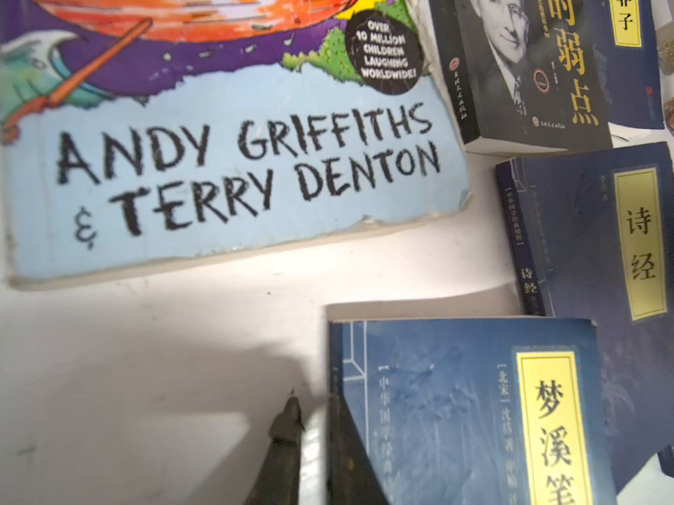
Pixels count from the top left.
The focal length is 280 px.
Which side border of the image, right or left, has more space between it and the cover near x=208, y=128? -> right
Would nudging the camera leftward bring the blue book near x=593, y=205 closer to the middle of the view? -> no
